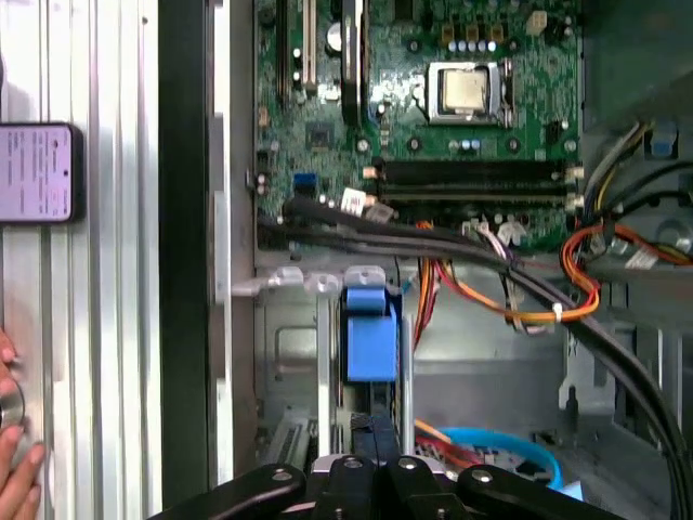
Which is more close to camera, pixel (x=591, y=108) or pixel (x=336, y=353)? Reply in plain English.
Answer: Between pixel (x=591, y=108) and pixel (x=336, y=353), the one that comes first in depth is pixel (x=336, y=353).
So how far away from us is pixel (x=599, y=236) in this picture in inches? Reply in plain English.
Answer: Pixel (x=599, y=236) has a depth from the camera of 12.1 inches.
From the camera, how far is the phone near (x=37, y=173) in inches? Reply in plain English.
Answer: The depth of the phone near (x=37, y=173) is 12.9 inches.
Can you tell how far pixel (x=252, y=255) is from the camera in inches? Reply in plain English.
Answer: The range from the camera to pixel (x=252, y=255) is 12.9 inches.
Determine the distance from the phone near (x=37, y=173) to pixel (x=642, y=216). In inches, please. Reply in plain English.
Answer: Between the phone near (x=37, y=173) and pixel (x=642, y=216), the distance is 18.5 inches.
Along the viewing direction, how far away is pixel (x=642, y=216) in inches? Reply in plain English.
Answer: The camera sees pixel (x=642, y=216) at a depth of 13.0 inches.
